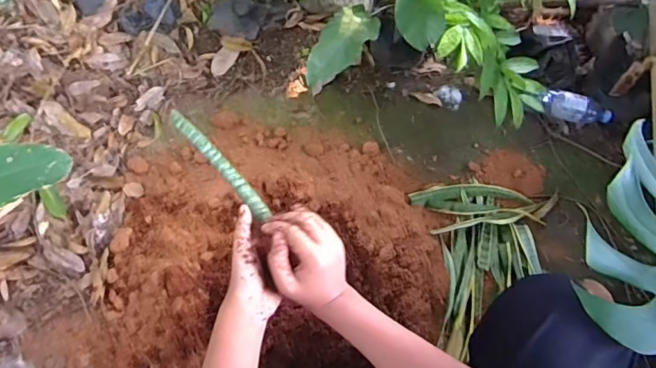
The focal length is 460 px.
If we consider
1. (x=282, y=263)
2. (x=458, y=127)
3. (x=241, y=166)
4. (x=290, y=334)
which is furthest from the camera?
(x=458, y=127)

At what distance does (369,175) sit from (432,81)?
0.38 m

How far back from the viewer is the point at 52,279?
964 mm

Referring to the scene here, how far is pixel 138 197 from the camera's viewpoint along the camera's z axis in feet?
3.49

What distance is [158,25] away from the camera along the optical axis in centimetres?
123.6

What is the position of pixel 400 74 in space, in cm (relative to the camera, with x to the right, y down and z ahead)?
(19.9, -30.2, 126.9)

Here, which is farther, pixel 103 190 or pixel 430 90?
pixel 430 90

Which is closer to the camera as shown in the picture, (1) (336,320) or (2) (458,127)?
(1) (336,320)

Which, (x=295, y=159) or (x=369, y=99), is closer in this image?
(x=295, y=159)

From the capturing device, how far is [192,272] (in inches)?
35.49

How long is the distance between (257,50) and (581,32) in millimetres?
944

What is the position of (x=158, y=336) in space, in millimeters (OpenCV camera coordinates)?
(-320, 287, 868)

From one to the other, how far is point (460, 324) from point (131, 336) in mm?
645

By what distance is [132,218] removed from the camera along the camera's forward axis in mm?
1016

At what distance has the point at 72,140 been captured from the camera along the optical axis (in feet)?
3.70

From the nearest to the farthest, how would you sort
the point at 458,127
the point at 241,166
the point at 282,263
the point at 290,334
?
the point at 282,263 → the point at 290,334 → the point at 241,166 → the point at 458,127

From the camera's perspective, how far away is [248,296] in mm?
504

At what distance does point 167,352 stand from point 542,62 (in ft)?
3.66

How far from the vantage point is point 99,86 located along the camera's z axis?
47.08 inches

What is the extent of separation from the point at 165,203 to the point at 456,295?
0.65 m

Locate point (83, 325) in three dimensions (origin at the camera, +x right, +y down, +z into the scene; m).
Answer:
(-0.496, 0.287, 0.933)

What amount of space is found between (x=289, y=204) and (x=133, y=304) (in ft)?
1.21

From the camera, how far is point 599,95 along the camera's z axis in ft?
4.02
